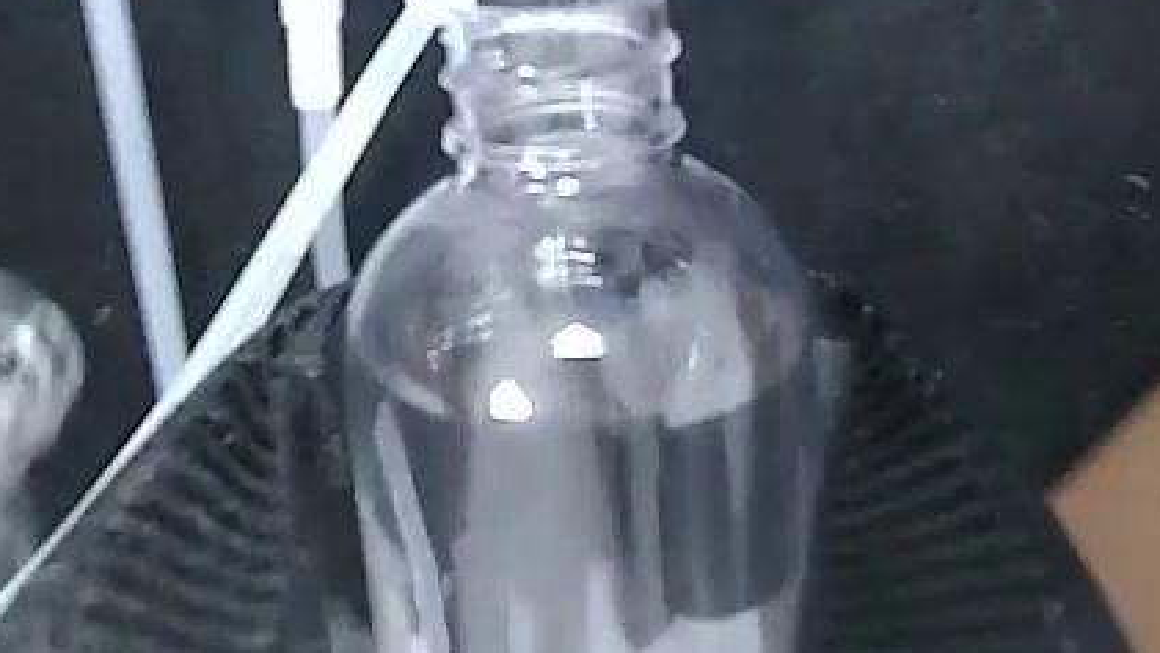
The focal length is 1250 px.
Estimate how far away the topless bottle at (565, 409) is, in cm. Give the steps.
Physical size ≈ 4.5 cm
Opposite edges: (345, 409), (836, 409)
Size in pixels = 836 - 345 = 491 px
Depth = focal length · physical size / size in pixels = 1250 · 4.5 / 491 = 11.5 cm
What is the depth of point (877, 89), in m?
0.128
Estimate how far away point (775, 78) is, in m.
0.127
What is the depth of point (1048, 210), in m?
0.133
